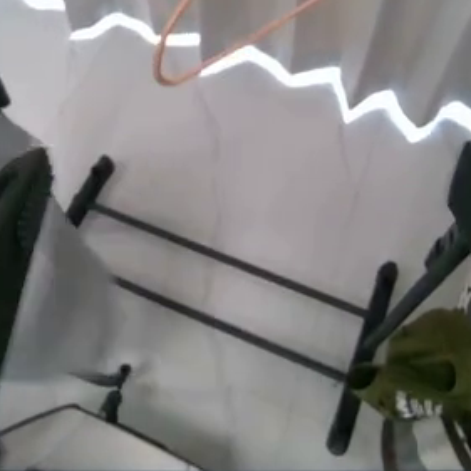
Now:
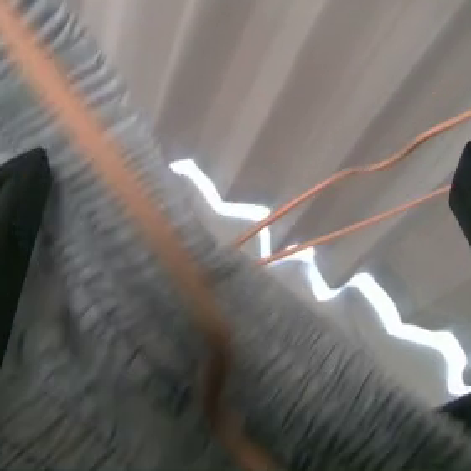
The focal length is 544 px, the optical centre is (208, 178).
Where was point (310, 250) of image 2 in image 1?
[387, 93]
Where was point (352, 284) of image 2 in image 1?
[444, 116]
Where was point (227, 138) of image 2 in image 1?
[272, 11]
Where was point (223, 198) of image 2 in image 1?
[290, 72]
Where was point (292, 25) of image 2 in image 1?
out of view
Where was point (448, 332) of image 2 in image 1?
out of view
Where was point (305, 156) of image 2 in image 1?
[352, 0]
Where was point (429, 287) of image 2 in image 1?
out of view
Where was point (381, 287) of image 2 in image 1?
out of view
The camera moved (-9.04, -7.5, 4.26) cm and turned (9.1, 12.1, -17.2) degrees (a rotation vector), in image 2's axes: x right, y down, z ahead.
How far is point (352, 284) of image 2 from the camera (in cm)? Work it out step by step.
Match in image 1: (444, 116)
Lens distortion: small
Without the rotation = (444, 116) rotated by (-9.1, -12.1, 17.2) degrees = (314, 254)
Parallax in x = 314 - 352 = -38 px
Pixels from centre = 314 - 208 = 106 px
Depth = (focal length * move right - pixels from centre * move ahead) / parallax = (544 * (-9.04) - 106 * 4.26) / (-38) = (-4917.76 - 451.56) / (-38) = -5369.32 / (-38) = 141.3 cm
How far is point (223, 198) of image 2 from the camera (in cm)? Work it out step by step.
Match in image 1: (290, 72)
Lens distortion: small
Without the rotation = (290, 72) rotated by (-9.1, -12.1, 17.2) degrees = (190, 171)
Parallax in x = 190 - 223 = -33 px
Pixels from centre = 190 - 208 = -18 px
Depth = (focal length * move right - pixels from centre * move ahead) / parallax = (544 * (-9.04) - (-18) * 4.26) / (-33) = (-4917.76 - (-76.68)) / (-33) = -4841.08 / (-33) = 146.7 cm
